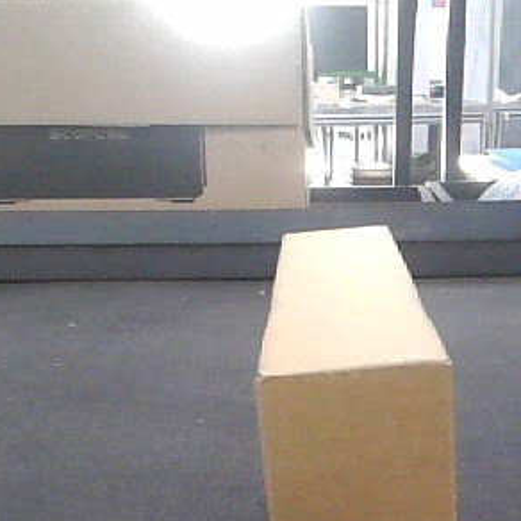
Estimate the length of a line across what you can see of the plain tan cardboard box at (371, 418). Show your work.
Actual span ≈ 5.4 cm
Edges: (259, 427), (454, 412)
Span in pixels = √((454 - 259)² + (427 - 412)²) = 196 px
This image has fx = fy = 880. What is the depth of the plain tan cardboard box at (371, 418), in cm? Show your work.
Distance from the camera = focal length · actual span / span in pixels = 880 · 5.4 / 196 = 24.2 cm
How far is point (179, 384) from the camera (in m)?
0.677
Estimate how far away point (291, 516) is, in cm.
25.1
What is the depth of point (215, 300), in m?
0.905
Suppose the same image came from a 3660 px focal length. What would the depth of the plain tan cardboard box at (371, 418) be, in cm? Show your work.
Distance from the camera = focal length · actual span / span in pixels = 3660 · 5.4 / 196 = 100.8 cm
